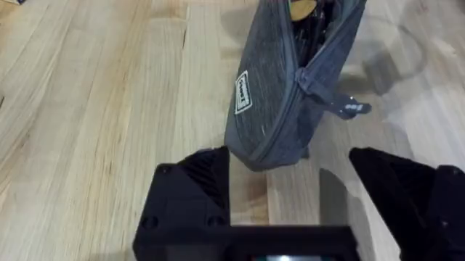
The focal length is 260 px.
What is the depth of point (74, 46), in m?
0.30
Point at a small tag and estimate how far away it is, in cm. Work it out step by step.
Location: (243, 91)
Endpoints: (243, 112), (244, 71)
Size in pixels = sqrt((244 - 243)^2 + (112 - 71)^2) = 41 px
Physical size: about 3.9 cm
Distance = focal length * physical size / size in pixels = 260 * 3.9 / 41 = 24.7 cm
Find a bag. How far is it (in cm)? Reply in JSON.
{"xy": [285, 94], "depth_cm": 19.2}
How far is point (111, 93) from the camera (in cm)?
28.0
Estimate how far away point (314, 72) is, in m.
0.20
